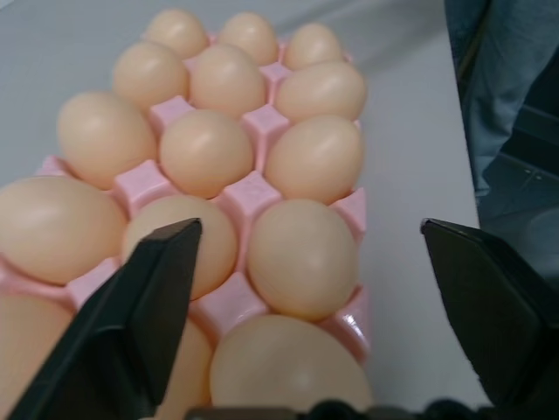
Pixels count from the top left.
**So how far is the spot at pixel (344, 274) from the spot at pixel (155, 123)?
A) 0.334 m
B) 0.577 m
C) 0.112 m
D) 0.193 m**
C)

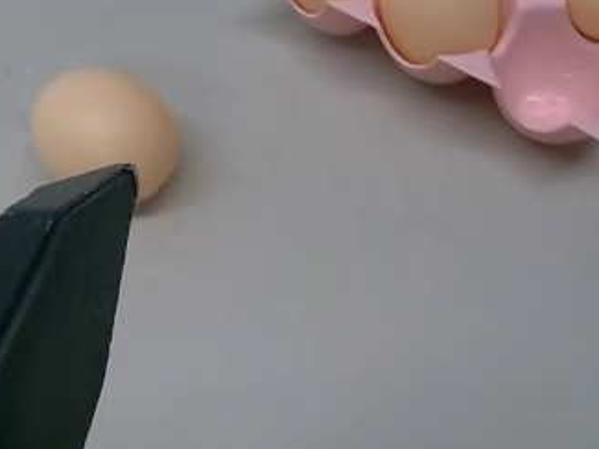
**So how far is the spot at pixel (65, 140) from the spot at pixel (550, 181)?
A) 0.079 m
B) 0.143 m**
B)

